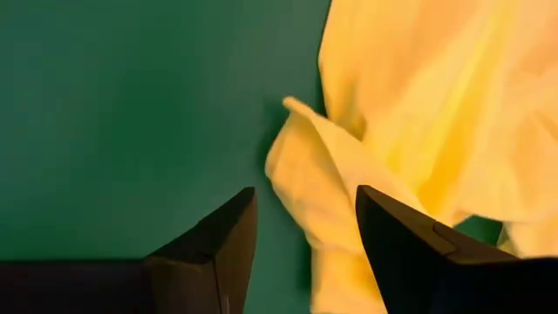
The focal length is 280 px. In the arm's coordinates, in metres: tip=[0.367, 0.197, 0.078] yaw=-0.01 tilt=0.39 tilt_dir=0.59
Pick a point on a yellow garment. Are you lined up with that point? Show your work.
Yellow garment: pixel (467, 157)
Going straight down, the gripper lands at: (256, 170)
Offset right in the image ≈ 0.145 m
Offset up in the image ≈ 0.006 m
Image right, in the arm's axes = (cos(yaw), sin(yaw)) = (cos(-0.01), sin(-0.01)) = (1.000, -0.010)
Image up, in the arm's axes = (-sin(yaw), cos(yaw)) = (0.010, 1.000)
Move = offset right × image right + offset up × image up = 0.145 × (1.000, -0.010) + 0.006 × (0.010, 1.000) = (0.145, 0.005) m
Target = tip + move = (0.367, 0.197) + (0.145, 0.005) = (0.512, 0.202) m
Length of the move = √(0.145² + 0.005²) = 0.145 m
Lined up (within 0.02 m)? 0.145 ≥ 0.02, so no
